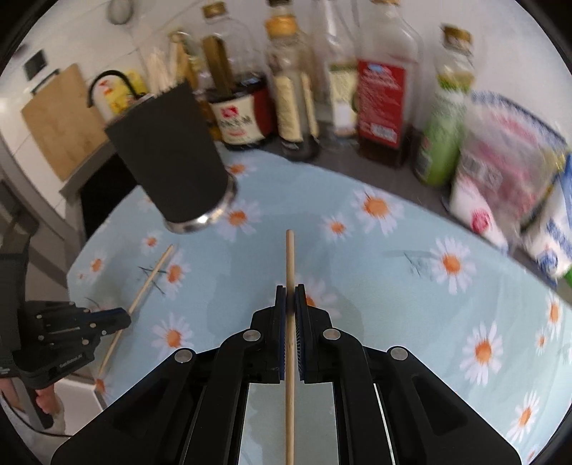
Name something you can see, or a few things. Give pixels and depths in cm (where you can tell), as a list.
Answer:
- wooden cutting board [61,122]
- daisy-print cloth [375,272]: 19.1 cm
- black holder [168,154]: 18.5 cm

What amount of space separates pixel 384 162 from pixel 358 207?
94 mm

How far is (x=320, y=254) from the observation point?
21.3cm

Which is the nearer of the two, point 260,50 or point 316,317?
point 316,317

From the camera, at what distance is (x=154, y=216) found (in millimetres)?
294

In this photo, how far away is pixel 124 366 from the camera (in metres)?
0.167

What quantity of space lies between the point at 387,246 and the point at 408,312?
2.70 inches

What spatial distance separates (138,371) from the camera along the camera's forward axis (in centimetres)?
16.4

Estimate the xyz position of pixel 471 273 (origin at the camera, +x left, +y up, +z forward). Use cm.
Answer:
(-19.2, -3.7, 16.5)

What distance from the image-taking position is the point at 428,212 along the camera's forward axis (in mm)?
215

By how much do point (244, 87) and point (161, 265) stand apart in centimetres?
26.8

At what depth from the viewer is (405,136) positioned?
224 millimetres

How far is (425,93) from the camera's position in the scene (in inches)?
7.12

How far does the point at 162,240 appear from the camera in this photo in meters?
0.262

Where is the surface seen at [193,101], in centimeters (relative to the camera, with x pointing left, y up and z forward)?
(9.5, 14.1, 18.2)

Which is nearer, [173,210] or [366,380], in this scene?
[366,380]

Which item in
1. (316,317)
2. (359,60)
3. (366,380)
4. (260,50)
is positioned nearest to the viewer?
(366,380)

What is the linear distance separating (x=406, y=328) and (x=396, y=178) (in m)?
0.189
